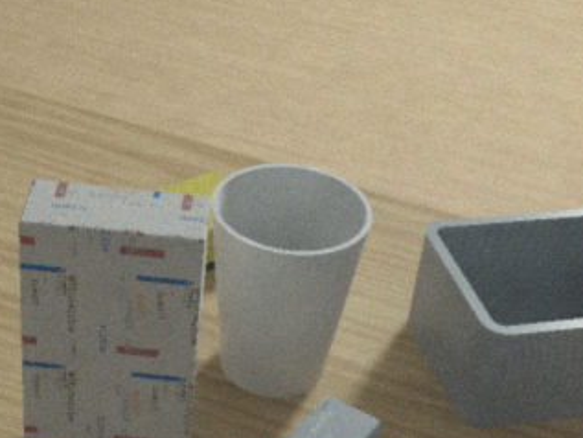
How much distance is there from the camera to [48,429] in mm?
651

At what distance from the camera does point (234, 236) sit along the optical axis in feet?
2.212

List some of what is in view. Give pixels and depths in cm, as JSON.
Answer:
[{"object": "cup", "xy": [284, 288], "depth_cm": 68.2}]

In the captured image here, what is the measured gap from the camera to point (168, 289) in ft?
1.962

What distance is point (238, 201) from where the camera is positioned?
73.1cm

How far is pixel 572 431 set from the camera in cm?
74.3
